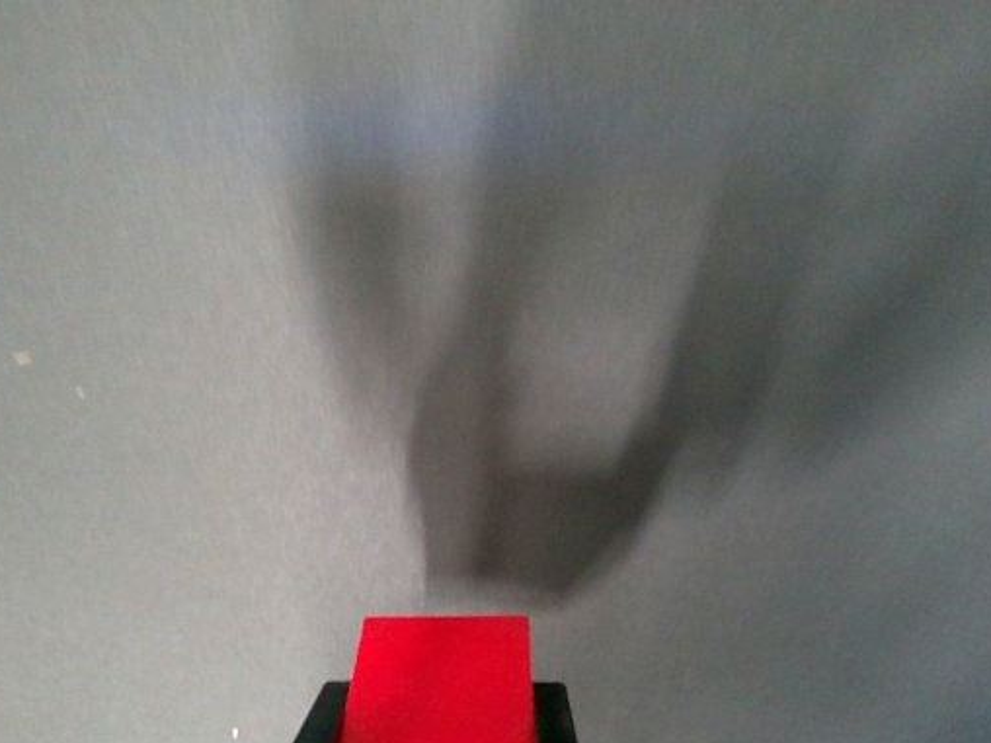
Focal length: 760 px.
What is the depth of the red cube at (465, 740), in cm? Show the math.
True size ≈ 3.5 cm
Endpoints: (338, 740), (537, 740)
Size in the image = 537 − 338 = 199 px
Distance = focal length × true size ÷ size in the image = 760 × 3.5 ÷ 199 = 13.4 cm
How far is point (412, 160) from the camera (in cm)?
13.3
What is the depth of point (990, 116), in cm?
12.2
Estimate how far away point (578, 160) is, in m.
0.13
